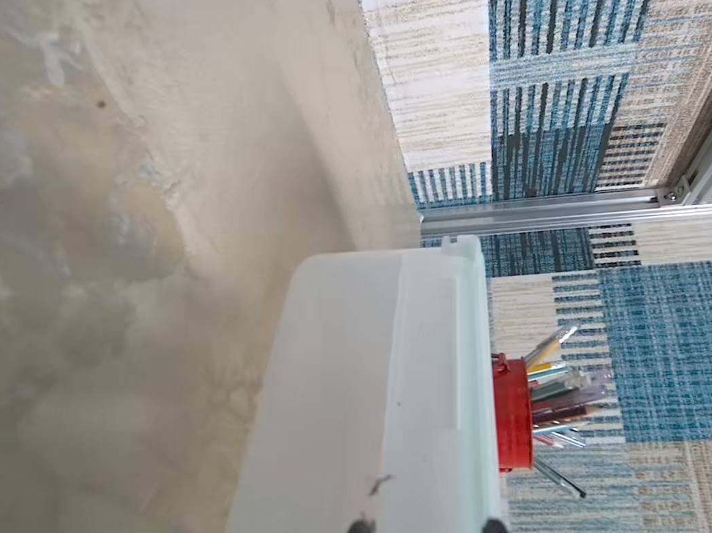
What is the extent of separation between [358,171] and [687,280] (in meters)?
0.495

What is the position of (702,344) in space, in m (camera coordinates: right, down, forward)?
(0.432, 0.091, 0.506)

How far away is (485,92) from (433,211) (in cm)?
20.5

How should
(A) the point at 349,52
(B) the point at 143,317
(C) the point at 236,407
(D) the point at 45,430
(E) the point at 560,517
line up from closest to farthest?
(D) the point at 45,430 < (B) the point at 143,317 < (C) the point at 236,407 < (A) the point at 349,52 < (E) the point at 560,517

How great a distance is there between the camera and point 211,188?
0.495ft

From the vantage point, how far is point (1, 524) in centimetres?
8.6

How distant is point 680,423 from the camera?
481 mm

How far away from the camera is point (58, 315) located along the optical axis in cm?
9.9

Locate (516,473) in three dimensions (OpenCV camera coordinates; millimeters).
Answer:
(191, 231, 515)

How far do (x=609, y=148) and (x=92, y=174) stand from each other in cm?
56.5

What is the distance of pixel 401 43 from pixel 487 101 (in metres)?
0.112

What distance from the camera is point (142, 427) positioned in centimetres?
11.6

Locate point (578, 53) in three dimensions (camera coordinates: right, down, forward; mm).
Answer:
(215, -193, 417)

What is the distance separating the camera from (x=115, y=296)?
0.112 meters

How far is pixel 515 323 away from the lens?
588 mm

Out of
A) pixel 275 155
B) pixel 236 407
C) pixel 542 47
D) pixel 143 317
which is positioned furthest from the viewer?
pixel 542 47

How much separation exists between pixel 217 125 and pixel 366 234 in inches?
6.71

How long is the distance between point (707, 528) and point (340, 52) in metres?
0.569

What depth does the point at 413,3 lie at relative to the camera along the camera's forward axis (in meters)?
0.394

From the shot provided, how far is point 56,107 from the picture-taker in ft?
0.339

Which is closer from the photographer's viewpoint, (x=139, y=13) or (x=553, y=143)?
(x=139, y=13)

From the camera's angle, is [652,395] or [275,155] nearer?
[275,155]

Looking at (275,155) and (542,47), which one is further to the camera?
(542,47)
